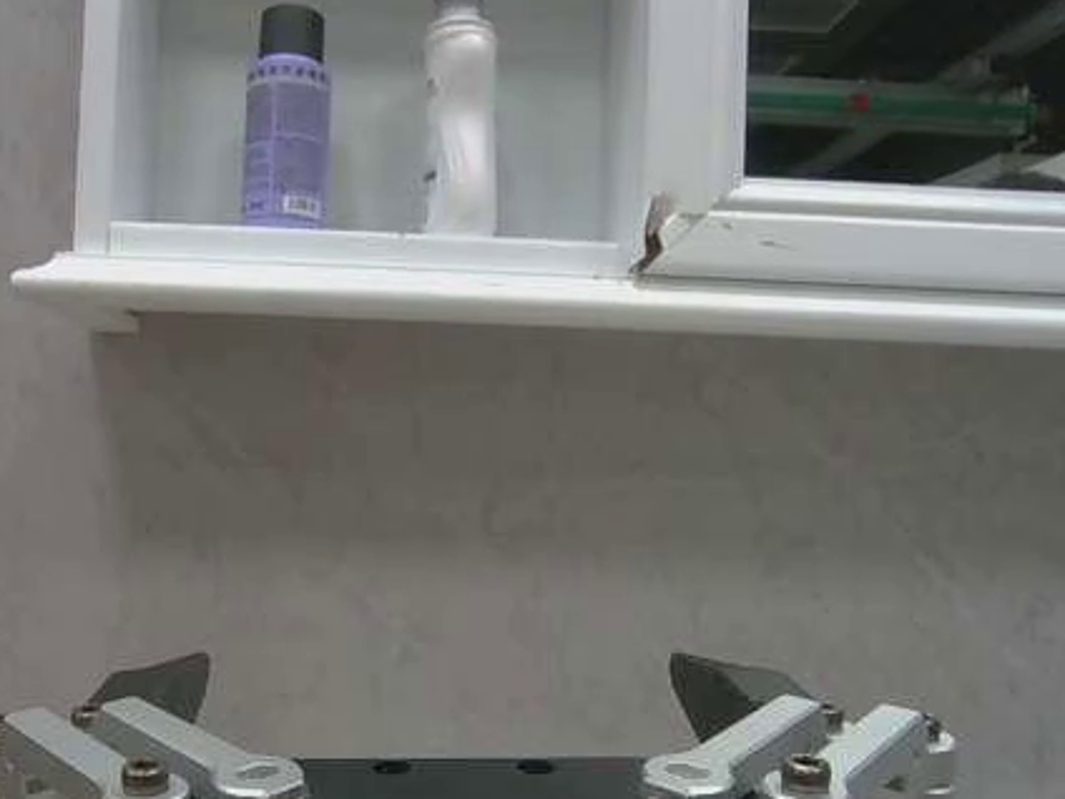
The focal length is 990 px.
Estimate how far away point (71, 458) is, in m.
0.581
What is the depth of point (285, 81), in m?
0.501
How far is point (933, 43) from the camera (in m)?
0.513
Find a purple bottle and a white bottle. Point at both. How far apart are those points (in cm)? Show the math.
Purple bottle: at (282, 141), depth ≈ 49.9 cm
White bottle: at (463, 43), depth ≈ 51.2 cm
Gap in the image plane ≈ 10.8 cm
Depth gap = 51.2 - 49.9 = 1.3 cm
Straight-line distance = √(gap in the image plane² + depth gap²) = √(10.8² + 1.3²) = 10.9 cm
